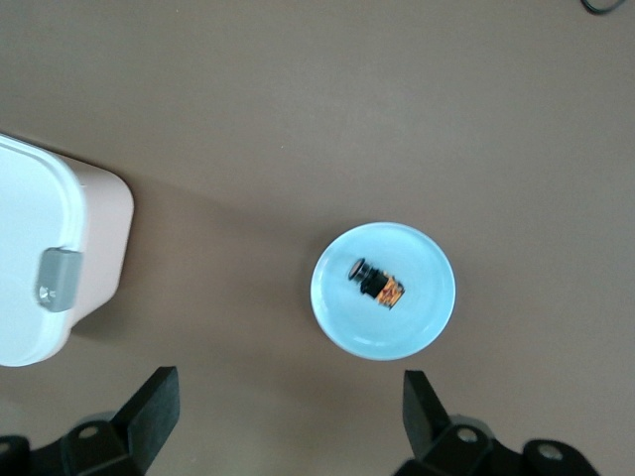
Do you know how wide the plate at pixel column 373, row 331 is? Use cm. 18.5 centimeters
